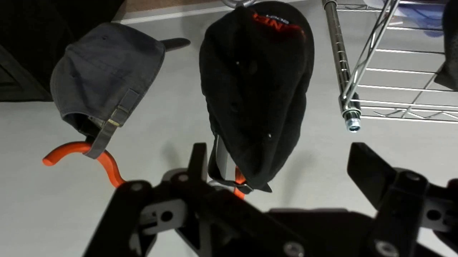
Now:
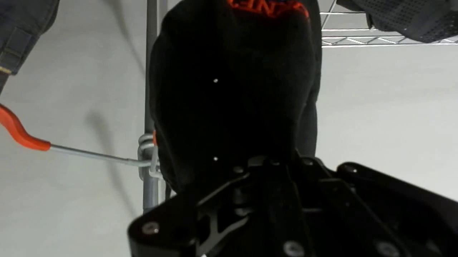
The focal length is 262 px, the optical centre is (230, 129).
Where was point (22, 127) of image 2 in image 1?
[117, 171]
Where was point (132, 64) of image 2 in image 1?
hidden
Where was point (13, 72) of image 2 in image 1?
[120, 125]
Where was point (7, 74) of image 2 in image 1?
[116, 126]
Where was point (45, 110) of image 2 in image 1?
[131, 138]
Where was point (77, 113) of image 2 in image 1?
[156, 144]
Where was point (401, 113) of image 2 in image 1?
out of view
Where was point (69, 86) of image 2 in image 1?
[153, 119]
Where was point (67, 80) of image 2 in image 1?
[152, 113]
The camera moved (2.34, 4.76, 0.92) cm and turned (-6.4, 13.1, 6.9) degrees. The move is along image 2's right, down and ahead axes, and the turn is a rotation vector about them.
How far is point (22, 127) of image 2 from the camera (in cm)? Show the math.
In image 1: (117, 171)
Lens distortion: small
Corrected for the turn = (117, 171) rotated by (6.4, -13.1, -6.9) degrees = (45, 164)
Shift in y = 164 - 127 = 37 px
Pixels from centre = 164 - 129 = 35 px
Depth = (focal length · move down - pixels from centre · move ahead) / shift = (262 · 4.76 - 35 · 0.92) / 37 = (1247.12 - 32.2) / 37 = 1214.92 / 37 = 32.8 cm
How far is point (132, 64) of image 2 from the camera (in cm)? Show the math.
In image 1: hidden, so can't triangulate
Depth ≈ 85.8 cm
